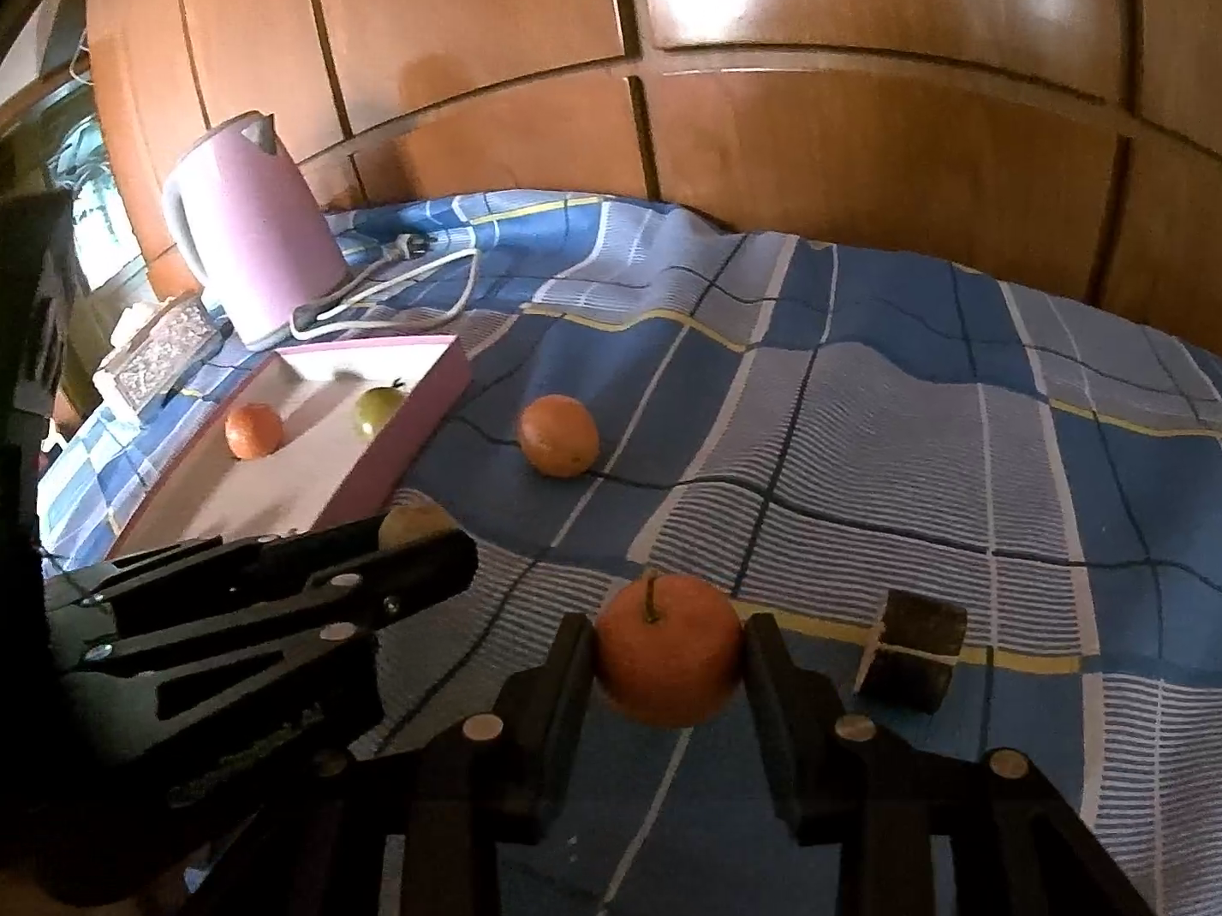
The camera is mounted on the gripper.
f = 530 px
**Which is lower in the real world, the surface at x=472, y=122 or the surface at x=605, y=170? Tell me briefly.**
Of the surface at x=472, y=122 and the surface at x=605, y=170, the surface at x=605, y=170 is lower.

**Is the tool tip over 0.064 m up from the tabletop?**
No

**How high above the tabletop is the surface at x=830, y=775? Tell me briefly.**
Relative to the tabletop, the height of the surface at x=830, y=775 is 0.076 m.

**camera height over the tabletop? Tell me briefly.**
The camera is 0.161 m above the tabletop.

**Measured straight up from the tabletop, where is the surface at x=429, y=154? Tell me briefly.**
Relative to the tabletop, the height of the surface at x=429, y=154 is 0.098 m.

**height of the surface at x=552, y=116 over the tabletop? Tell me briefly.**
Measured up from the tabletop, the surface at x=552, y=116 is at 0.109 m.

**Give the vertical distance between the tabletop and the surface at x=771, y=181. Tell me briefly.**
Relative to the tabletop, the height of the surface at x=771, y=181 is 0.041 m.

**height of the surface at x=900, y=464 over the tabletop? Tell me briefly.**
Measured up from the tabletop, the surface at x=900, y=464 is at 0.000 m.

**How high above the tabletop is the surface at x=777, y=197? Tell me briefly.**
The surface at x=777, y=197 is 0.027 m above the tabletop.

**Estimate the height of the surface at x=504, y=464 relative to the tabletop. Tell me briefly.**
The surface at x=504, y=464 is 0.000 m above the tabletop.

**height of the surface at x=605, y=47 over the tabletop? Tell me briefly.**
Relative to the tabletop, the height of the surface at x=605, y=47 is 0.168 m.

